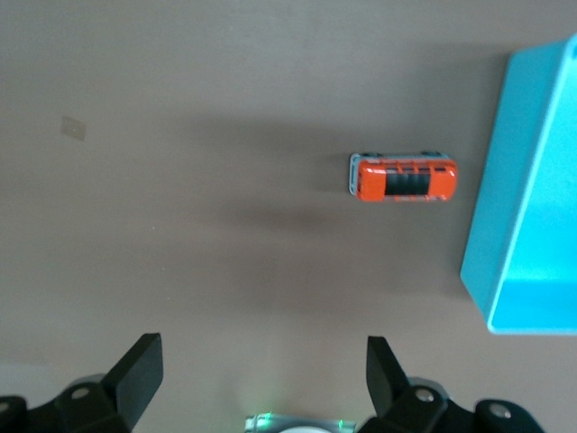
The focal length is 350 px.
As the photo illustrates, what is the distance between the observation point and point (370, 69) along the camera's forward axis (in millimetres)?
391

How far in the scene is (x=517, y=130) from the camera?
1.138ft

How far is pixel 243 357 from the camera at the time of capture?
54.1 centimetres

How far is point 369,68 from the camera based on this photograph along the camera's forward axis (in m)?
0.390

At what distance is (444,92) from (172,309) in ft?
1.511

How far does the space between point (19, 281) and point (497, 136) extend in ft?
2.154

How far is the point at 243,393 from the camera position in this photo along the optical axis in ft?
1.868

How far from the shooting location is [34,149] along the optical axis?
1.379 ft

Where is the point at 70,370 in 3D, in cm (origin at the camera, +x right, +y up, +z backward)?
(-35.1, -24.3, -55.1)

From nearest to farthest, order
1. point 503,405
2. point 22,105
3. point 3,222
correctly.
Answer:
point 503,405 → point 22,105 → point 3,222

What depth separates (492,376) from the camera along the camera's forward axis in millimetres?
558

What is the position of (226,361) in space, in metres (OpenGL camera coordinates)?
(-0.100, -0.224, -0.544)

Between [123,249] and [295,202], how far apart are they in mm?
243

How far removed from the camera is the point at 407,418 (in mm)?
95

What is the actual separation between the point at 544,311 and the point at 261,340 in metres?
0.377

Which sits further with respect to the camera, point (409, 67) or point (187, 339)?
point (187, 339)

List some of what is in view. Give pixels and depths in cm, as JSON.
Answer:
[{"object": "blue box", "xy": [527, 194], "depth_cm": 32.0}, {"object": "bus", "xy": [403, 177], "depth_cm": 38.7}]

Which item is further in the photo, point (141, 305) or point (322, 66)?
point (141, 305)
